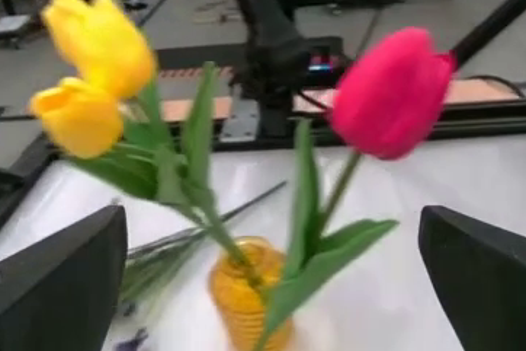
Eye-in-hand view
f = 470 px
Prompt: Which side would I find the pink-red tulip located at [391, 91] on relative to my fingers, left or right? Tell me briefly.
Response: Right!

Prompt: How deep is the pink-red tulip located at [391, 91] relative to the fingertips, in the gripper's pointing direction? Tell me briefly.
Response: Around 0.053 m to go.

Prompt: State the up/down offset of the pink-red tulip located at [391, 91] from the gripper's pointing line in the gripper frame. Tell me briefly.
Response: Just 0.023 m up.

